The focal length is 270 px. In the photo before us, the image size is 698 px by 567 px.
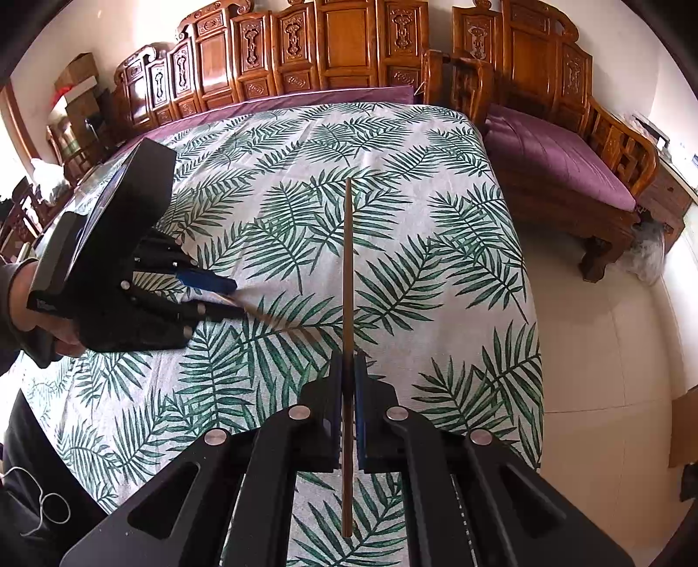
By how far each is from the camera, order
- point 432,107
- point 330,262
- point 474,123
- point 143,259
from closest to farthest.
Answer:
point 143,259, point 330,262, point 432,107, point 474,123

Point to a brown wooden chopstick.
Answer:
(348,262)

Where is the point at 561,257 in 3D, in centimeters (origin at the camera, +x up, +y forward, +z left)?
(13.5, 74.3, -77.7)

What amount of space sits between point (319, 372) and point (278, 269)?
0.11 metres

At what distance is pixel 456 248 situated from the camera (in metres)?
0.25

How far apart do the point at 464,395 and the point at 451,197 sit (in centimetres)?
22.7

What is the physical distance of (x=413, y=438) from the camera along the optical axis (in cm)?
6.4

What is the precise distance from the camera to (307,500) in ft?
0.47

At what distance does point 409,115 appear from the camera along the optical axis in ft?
1.43

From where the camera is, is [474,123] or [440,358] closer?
[440,358]

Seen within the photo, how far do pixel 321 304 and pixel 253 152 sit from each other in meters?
0.34

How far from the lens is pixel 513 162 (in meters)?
0.54

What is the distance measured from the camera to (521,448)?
14.5 cm

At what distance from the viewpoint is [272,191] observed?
323 millimetres

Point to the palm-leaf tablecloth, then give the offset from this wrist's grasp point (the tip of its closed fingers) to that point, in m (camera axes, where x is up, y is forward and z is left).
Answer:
(436, 244), offset (0.085, 0.123, -0.087)

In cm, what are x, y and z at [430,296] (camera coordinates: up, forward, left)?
(-0.2, 22.2, -7.1)

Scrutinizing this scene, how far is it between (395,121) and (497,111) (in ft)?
2.01

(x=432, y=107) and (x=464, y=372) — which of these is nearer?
(x=464, y=372)

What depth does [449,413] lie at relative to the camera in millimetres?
169
